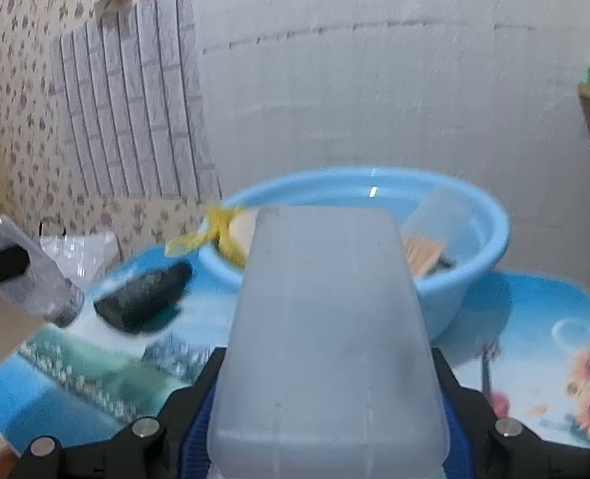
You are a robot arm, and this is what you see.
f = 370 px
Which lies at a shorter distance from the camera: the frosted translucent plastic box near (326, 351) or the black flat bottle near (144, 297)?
The frosted translucent plastic box
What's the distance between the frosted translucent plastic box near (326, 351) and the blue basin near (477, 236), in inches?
9.6 in
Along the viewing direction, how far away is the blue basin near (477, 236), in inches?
11.4 in
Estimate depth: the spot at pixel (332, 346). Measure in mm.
98 mm
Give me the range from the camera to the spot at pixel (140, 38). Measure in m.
0.857 m
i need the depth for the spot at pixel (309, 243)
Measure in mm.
136 mm
